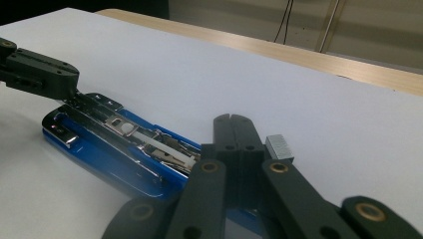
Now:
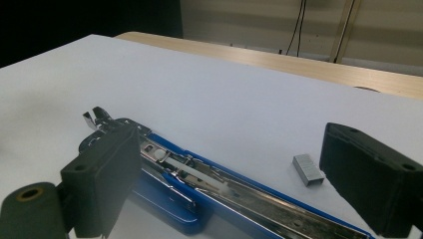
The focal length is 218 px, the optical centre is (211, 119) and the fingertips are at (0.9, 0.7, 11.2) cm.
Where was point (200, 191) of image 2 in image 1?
[165, 165]
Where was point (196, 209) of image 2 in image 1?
[162, 184]
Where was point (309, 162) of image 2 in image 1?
[282, 142]
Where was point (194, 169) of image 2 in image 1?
[161, 144]
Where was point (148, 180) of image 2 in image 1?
[114, 155]
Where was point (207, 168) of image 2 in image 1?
[175, 143]
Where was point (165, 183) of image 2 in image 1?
[131, 158]
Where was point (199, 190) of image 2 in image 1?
[164, 164]
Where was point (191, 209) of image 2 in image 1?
[157, 184]
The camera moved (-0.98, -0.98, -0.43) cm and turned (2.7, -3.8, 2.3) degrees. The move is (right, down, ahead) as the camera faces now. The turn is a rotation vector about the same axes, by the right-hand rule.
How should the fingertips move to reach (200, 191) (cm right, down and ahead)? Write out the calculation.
Same point in image 1: (165, 165)
Lens distortion: small
Without the rotation = (165, 165) rotated by (-2.7, 3.8, -2.3) degrees = (182, 177)
Parallax in x = 182 − 200 = -18 px
Pixels from centre = 182 − 211 = -29 px
Depth = (focal length × move right − pixels from centre × move ahead) ÷ parallax = (218 × (-0.98) − (-29) × (-0.43)) ÷ (-18) = (-213.64 − 12.47) ÷ (-18) = -226.11 ÷ (-18) = 12.6 cm
Right of the camera = (x − centre x) × depth ÷ focal length = (200 − 211) × 12.6 ÷ 218 = -0.6 cm
Down from the camera = (y − centre y) × depth ÷ focal length = (191 − 119) × 12.6 ÷ 218 = 4.2 cm
From the fingertips = (right, down, depth) − fingertips = (-0.6, 4.2, 12.6) − (0.9, 0.7, 11.2) = (-1.5, 3.5, 1.4) cm
Would the fingertips close on that exact spot? no
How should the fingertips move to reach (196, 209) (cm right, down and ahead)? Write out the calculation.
Same point in image 1: (162, 184)
Lens distortion: small
Without the rotation = (162, 184) rotated by (-2.7, 3.8, -2.3) degrees = (179, 196)
Parallax in x = 179 − 196 = -17 px
Pixels from centre = 179 − 211 = -32 px
Depth = (focal length × move right − pixels from centre × move ahead) ÷ parallax = (218 × (-0.98) − (-32) × (-0.43)) ÷ (-17) = (-213.64 − 13.76) ÷ (-17) = -227.4 ÷ (-17) = 13.4 cm
Right of the camera = (x − centre x) × depth ÷ focal length = (196 − 211) × 13.4 ÷ 218 = -0.9 cm
Down from the camera = (y − centre y) × depth ÷ focal length = (209 − 119) × 13.4 ÷ 218 = 5.5 cm
From the fingertips = (right, down, depth) − fingertips = (-0.9, 5.5, 13.4) − (0.9, 0.7, 11.2) = (-1.8, 4.8, 2.2) cm
Would the fingertips close on that exact spot? no
